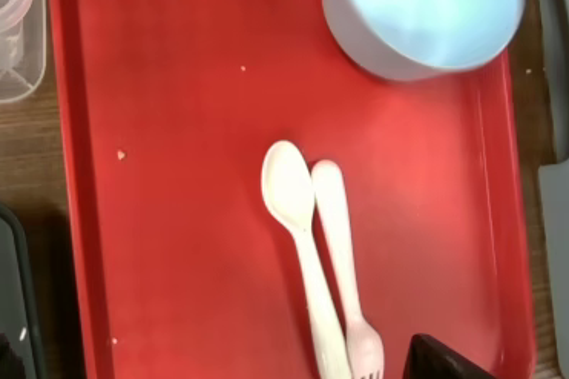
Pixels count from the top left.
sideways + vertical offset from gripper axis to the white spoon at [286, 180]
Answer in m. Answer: 0.043 metres right; 0.056 metres down
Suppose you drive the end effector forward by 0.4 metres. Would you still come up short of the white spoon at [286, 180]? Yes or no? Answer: no
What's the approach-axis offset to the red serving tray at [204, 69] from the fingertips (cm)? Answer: 22.4 centimetres
